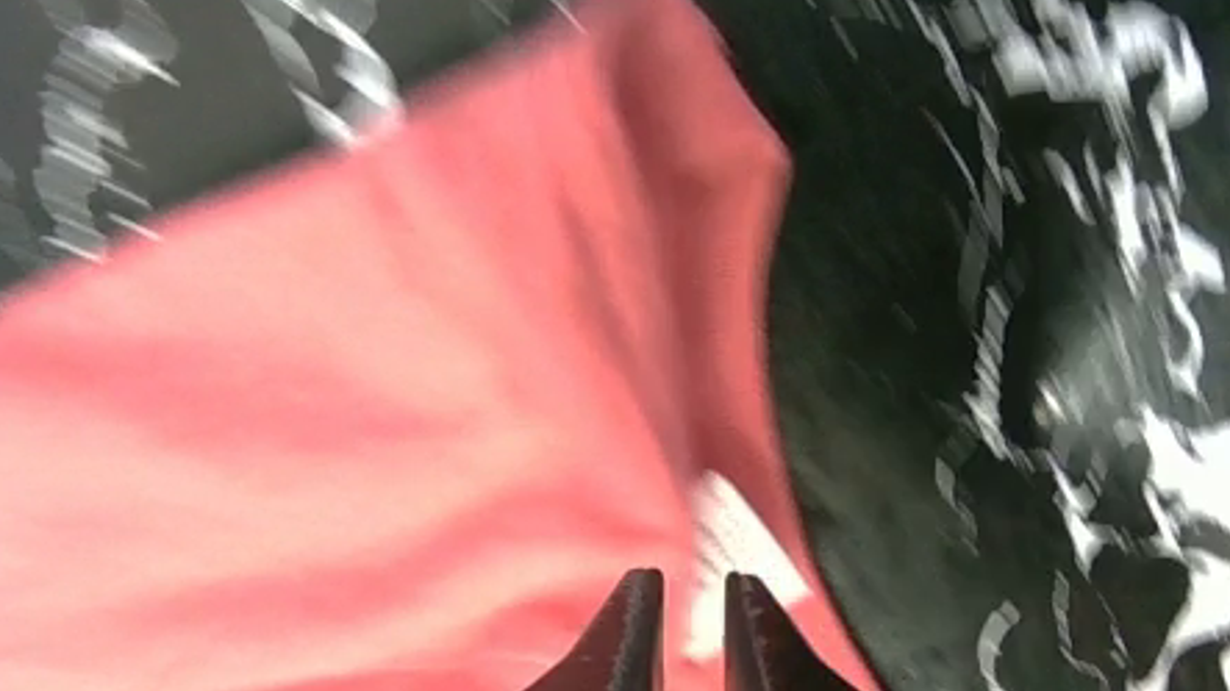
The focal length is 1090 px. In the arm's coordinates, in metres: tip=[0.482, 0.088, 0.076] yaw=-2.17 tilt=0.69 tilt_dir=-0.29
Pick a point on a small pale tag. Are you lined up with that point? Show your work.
Small pale tag: at (714, 517)
Where the gripper would land, going straight down: (768, 498)
Offset right in the image ≈ -0.010 m
Offset up in the image ≈ -0.005 m
Image right, in the arm's axes = (cos(yaw), sin(yaw)) = (cos(-2.17), sin(-2.17)) = (-0.564, -0.826)
Image up, in the arm's axes = (-sin(yaw), cos(yaw)) = (0.826, -0.564)
Move = offset right × image right + offset up × image up = -0.010 × (-0.564, -0.826) + (-0.005) × (0.826, -0.564) = (0.002, 0.011) m
New position = tip + move = (0.482, 0.088) + (0.002, 0.011) = (0.484, 0.099) m
Distance to move = √(0.002² + 0.011²) = 0.011 m
Lined up (within 0.02 m)? 0.011 < 0.02, so yes
